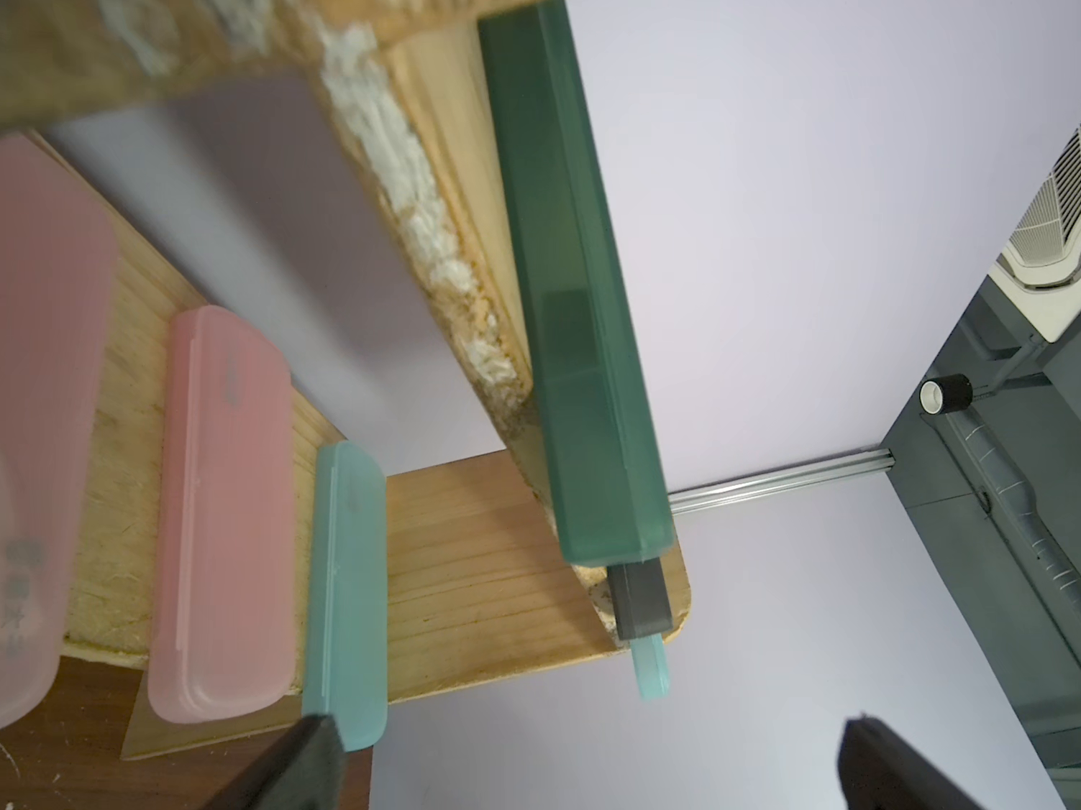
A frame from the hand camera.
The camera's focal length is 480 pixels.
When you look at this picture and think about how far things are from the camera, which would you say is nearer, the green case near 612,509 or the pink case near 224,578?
green case

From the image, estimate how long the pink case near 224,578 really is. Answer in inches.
8.3

